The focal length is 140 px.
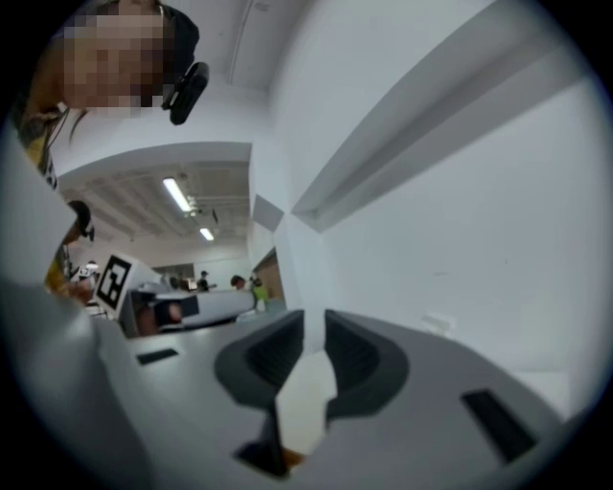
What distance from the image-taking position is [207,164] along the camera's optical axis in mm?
1889

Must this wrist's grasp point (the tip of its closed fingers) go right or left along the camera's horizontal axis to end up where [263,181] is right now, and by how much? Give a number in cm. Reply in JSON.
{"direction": "left", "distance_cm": 26.9}

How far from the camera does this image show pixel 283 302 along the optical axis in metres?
1.792

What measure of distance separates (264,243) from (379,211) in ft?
5.945

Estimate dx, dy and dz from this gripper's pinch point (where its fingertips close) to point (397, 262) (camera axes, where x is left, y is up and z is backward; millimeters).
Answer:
(-304, -17, -329)

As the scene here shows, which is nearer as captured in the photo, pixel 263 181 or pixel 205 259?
pixel 263 181

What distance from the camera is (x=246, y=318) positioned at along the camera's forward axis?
4.199 feet

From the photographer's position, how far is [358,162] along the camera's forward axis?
1.574 ft

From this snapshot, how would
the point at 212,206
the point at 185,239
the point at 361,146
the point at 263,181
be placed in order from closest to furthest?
the point at 361,146
the point at 263,181
the point at 212,206
the point at 185,239

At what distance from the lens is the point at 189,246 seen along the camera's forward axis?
16.306 ft

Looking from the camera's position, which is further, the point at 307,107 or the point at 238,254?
the point at 238,254

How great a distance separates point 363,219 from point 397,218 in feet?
0.494

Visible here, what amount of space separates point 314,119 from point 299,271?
721 millimetres

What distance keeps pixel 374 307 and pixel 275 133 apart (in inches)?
52.12

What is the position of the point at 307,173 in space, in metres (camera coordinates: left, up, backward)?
(0.007, 0.294, -0.585)

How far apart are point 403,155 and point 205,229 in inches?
209.79

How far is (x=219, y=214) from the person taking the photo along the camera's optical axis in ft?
11.827

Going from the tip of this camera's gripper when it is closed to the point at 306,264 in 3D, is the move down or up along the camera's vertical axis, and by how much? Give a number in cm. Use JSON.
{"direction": "down", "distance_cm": 7.3}

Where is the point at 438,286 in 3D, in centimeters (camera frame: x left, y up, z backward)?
(-36.4, -12.7, -31.7)

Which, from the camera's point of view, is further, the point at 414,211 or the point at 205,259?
the point at 205,259

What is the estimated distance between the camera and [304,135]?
1.900 ft

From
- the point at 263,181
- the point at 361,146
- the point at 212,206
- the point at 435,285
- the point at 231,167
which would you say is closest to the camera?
the point at 435,285

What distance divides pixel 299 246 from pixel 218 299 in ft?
2.211

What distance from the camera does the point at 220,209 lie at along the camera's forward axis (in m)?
3.318

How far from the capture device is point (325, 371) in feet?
1.374

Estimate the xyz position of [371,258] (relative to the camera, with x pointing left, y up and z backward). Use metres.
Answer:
(-0.244, -0.068, -0.541)

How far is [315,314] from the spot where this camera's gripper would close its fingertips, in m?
0.715
